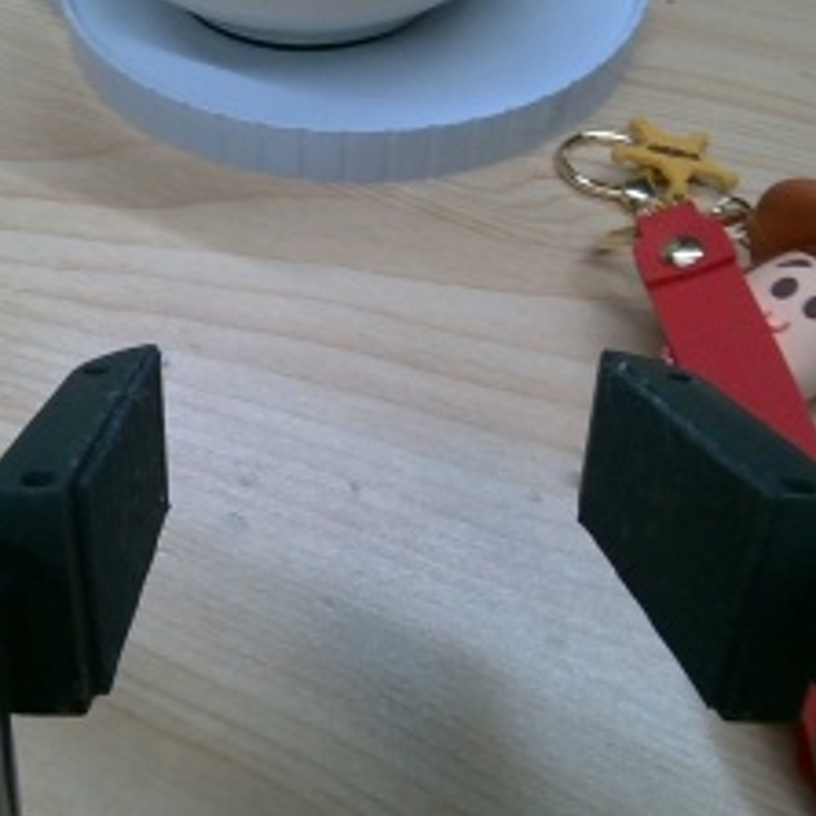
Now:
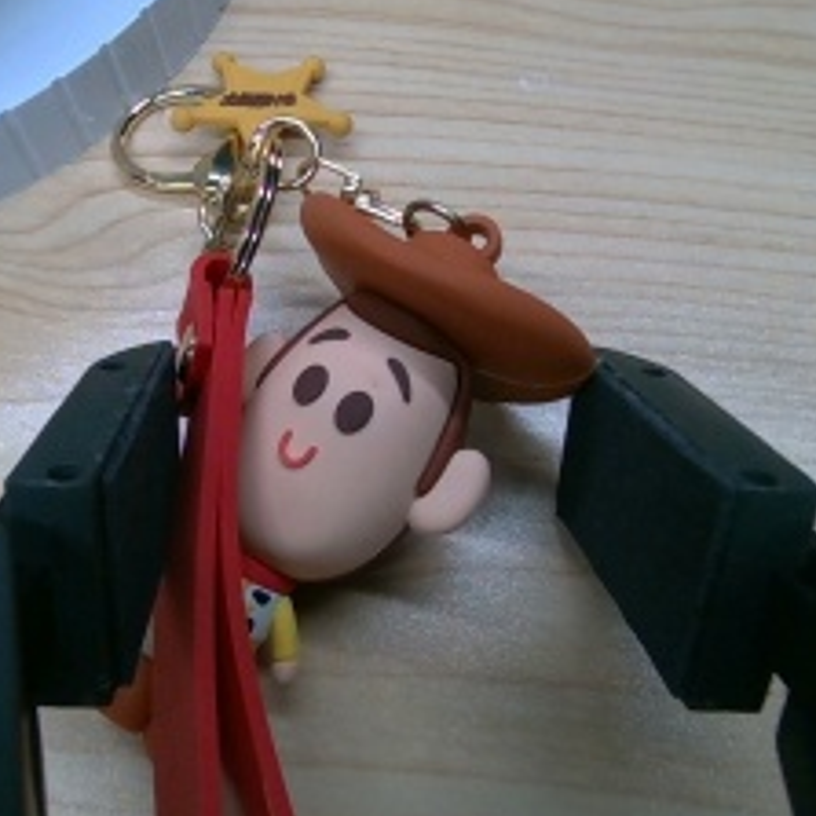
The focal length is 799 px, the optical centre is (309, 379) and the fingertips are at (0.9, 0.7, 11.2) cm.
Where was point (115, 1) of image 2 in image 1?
[557, 65]
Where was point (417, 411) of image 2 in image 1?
out of view
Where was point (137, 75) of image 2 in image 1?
[578, 109]
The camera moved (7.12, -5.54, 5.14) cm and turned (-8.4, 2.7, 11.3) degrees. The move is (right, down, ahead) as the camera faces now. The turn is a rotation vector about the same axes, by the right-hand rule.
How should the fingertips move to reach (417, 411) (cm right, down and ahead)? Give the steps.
In image 1: out of view, so can't triangulate
Estimated depth ≈ 8.1 cm
Right of the camera = (x - centre x) · depth / focal length = (417 - 309) · 8.1 / 799 = 1.1 cm
Down from the camera = (y - centre y) · depth / focal length = (411 - 379) · 8.1 / 799 = 0.3 cm
From the fingertips = (right, down, depth) - fingertips = (1.1, 0.3, 8.1) - (0.9, 0.7, 11.2) = (0.2, -0.4, -3.1) cm
Would closing now pinch that exact spot? maybe
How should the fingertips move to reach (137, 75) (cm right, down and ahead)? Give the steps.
In image 1: (578, 109)
Lens distortion: small
Corrected for the turn = (578, 109) rotated by (8.4, -2.7, -11.3) degrees = (481, -72)
Parallax in x = 481 - 137 = 344 px
Pixels from centre = 481 - 309 = 172 px
Depth = (focal length · move right - pixels from centre · move ahead) / parallax = (799 · 7.12 - 172 · 5.14) / 344 = (5688.88 - 884.08) / 344 = 4804.8 / 344 = 14.0 cm
Right of the camera = (x - centre x) · depth / focal length = (137 - 309) · 14.0 / 799 = -3.0 cm
Down from the camera = (y - centre y) · depth / focal length = (75 - 379) · 14.0 / 799 = -5.3 cm
From the fingertips = (right, down, depth) - fingertips = (-3.0, -5.3, 14.0) - (0.9, 0.7, 11.2) = (-3.9, -6.0, 2.8) cm
Would closing now pinch that exact spot? no
